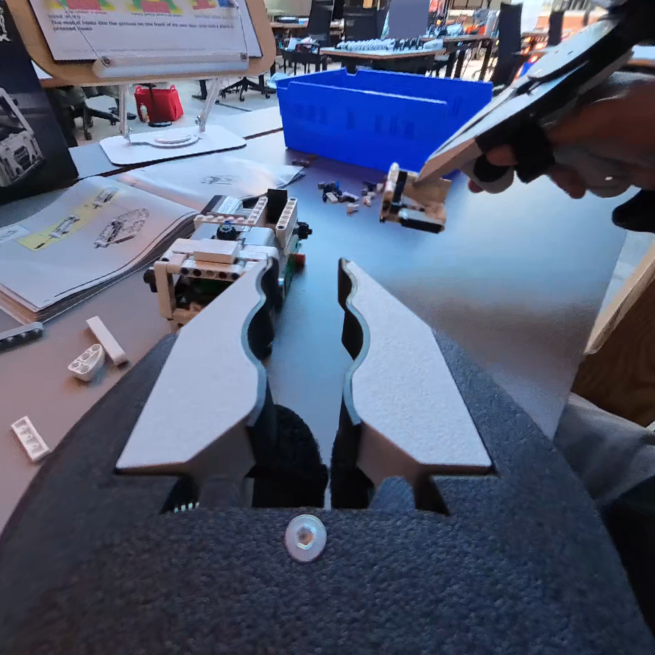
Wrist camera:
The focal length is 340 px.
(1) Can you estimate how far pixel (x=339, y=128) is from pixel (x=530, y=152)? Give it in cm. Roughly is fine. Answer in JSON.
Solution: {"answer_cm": 33}
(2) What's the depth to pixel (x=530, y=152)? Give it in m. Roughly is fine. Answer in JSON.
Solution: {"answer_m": 0.25}
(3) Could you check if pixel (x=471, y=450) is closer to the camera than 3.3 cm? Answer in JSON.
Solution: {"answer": false}
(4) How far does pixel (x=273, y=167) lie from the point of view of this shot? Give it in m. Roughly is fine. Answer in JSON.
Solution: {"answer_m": 0.49}
